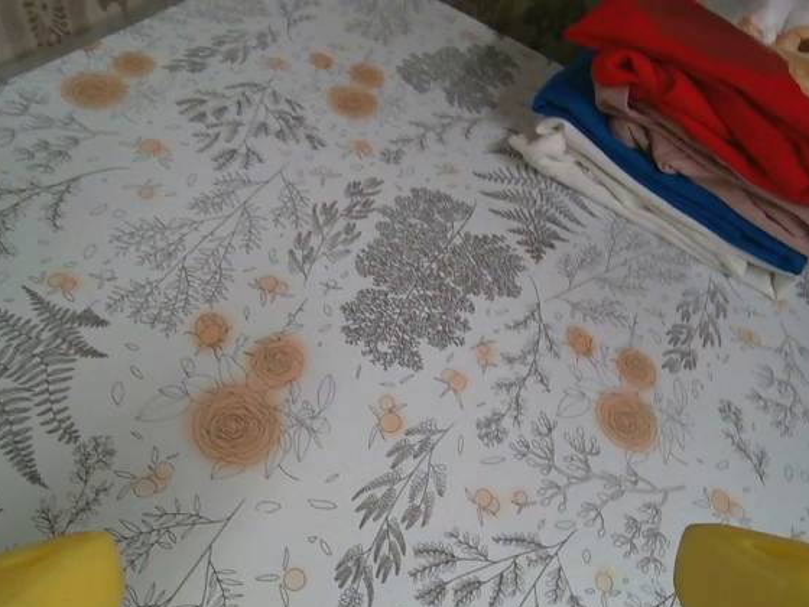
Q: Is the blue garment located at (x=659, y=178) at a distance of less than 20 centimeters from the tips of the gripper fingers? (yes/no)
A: no
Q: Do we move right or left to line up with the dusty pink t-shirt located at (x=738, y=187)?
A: right
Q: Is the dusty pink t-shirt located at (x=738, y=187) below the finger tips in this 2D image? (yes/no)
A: no
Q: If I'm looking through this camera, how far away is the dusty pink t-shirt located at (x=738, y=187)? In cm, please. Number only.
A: 38.5
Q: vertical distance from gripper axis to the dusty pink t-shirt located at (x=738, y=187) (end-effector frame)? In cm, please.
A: up by 0.4
